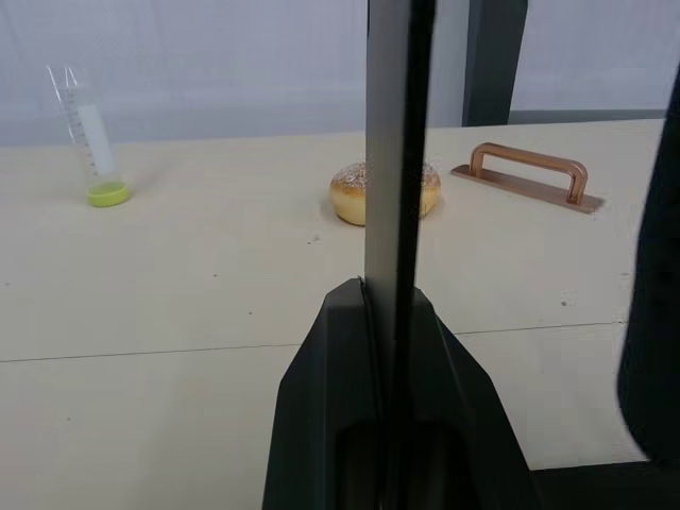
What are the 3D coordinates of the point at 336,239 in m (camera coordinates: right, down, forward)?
(-0.002, -0.011, 0.342)

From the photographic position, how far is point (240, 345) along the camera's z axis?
0.764 ft

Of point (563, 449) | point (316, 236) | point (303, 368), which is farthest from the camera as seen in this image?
point (316, 236)

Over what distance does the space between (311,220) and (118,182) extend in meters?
0.220

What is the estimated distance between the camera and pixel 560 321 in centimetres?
24.9

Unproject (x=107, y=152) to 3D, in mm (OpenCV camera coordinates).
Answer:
(-241, -106, 432)

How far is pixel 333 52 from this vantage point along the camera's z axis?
2.254 feet

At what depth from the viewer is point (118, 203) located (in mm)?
413

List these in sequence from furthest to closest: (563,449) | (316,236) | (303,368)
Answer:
(316,236) → (563,449) → (303,368)

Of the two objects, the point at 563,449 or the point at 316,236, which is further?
the point at 316,236

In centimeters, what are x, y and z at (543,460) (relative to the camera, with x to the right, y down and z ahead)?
(8.6, 8.7, 17.2)

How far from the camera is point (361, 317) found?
0.076 metres

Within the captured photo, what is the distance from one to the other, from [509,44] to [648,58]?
0.834 feet

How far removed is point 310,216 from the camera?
0.380m

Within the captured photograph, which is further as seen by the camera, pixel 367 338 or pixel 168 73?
pixel 168 73

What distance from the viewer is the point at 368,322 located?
7.5 centimetres

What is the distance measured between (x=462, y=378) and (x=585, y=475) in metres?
0.141

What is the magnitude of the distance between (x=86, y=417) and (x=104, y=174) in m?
0.313

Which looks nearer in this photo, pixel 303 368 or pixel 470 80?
pixel 303 368

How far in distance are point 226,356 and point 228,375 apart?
1.4 centimetres

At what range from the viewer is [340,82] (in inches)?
27.95

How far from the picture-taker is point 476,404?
0.065 metres
